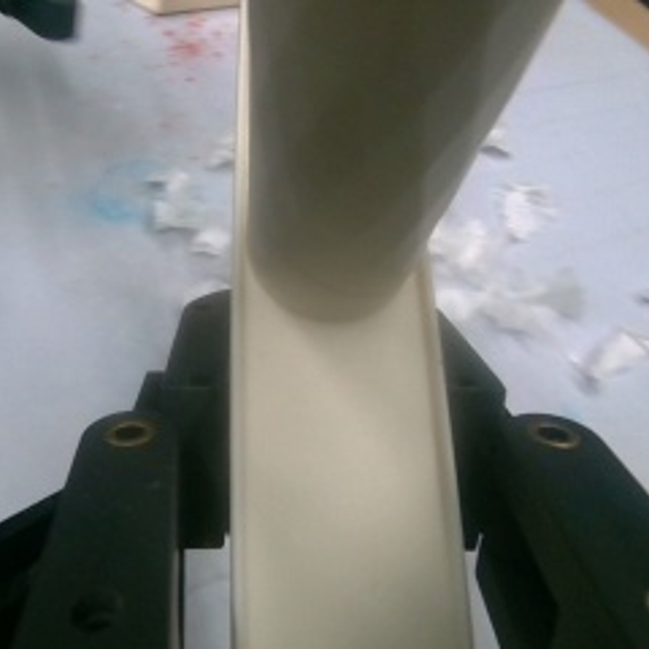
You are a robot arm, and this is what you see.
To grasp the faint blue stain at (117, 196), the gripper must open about 1.1 inches.
